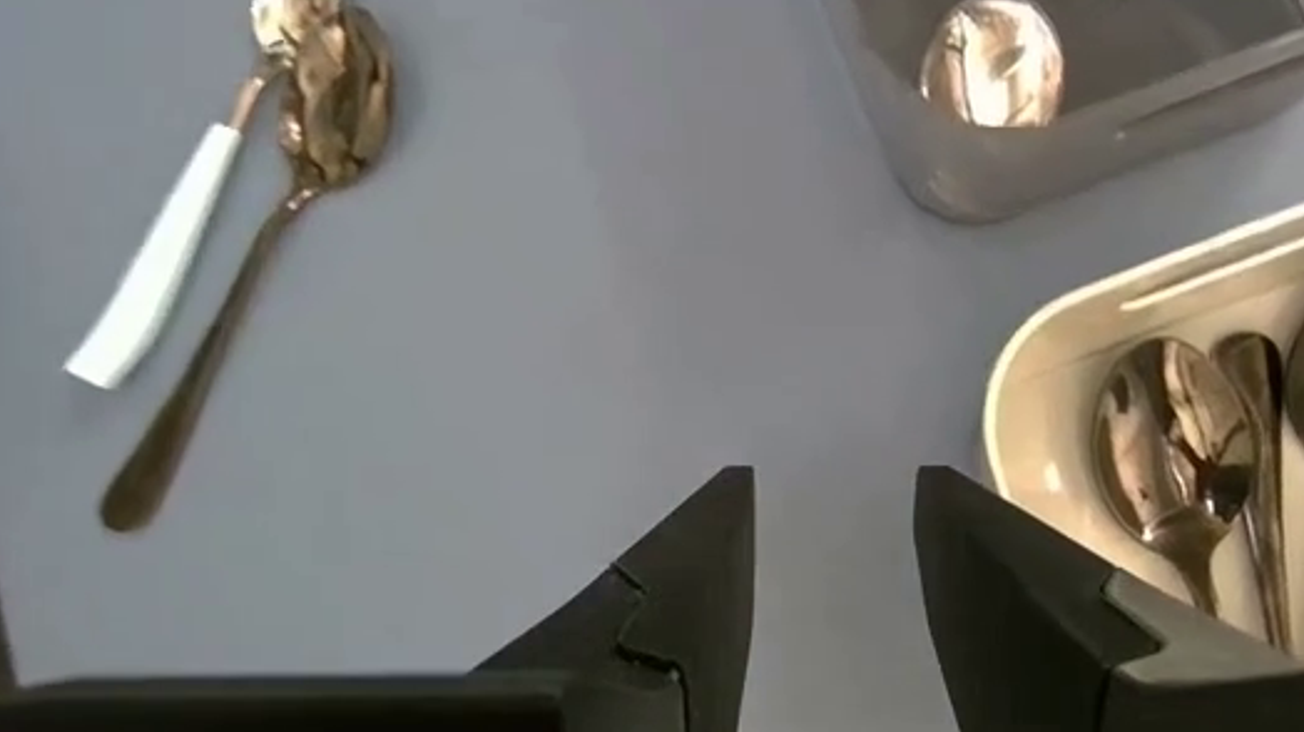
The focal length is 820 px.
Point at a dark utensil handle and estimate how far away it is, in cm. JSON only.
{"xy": [138, 489], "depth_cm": 24.6}
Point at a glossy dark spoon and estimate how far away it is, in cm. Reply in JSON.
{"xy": [337, 118], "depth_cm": 24.3}
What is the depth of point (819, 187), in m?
0.238
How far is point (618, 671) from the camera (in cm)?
5.7
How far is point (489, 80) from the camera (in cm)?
25.4
